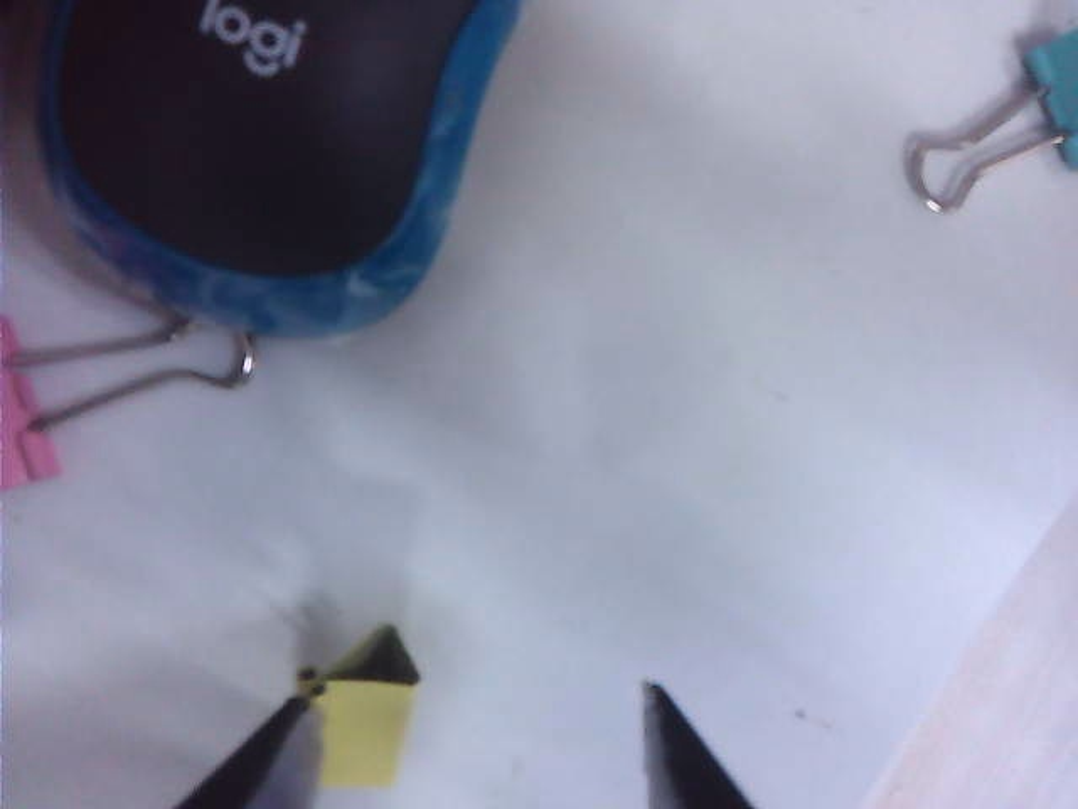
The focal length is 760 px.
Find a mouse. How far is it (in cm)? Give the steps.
Position in the image: (253, 152)
Endpoints: (48, 168), (462, 168)
Size in the image = 462 - 48 = 414 px
Actual size: about 5.2 cm
Depth = focal length * actual size / size in the image = 760 * 5.2 / 414 = 9.5 cm
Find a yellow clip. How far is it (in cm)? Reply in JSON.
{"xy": [364, 717], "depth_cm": 10.9}
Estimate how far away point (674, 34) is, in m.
0.139
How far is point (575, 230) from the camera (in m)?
0.136
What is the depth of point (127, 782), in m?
0.123
